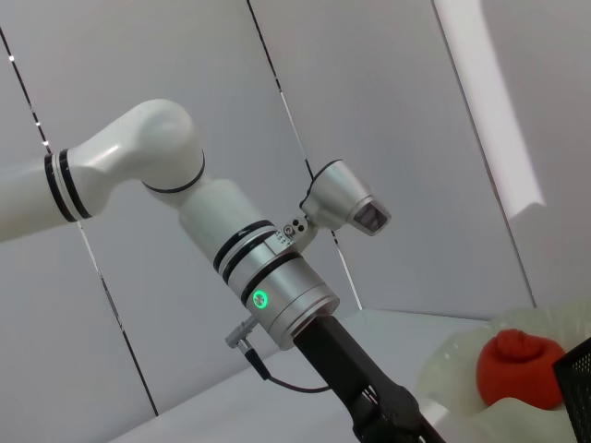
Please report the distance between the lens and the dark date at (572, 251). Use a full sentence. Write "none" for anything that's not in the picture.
none

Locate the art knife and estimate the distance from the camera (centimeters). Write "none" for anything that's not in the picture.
none

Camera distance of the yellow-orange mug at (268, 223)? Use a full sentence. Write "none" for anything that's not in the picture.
none

